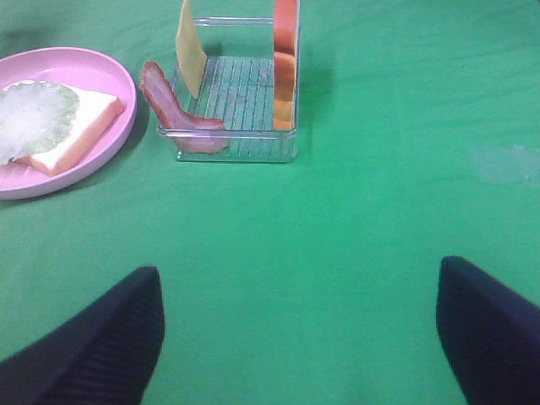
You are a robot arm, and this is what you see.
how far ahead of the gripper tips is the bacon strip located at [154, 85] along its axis 13.1 inches in the pointing direction.
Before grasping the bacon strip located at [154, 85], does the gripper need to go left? Yes.
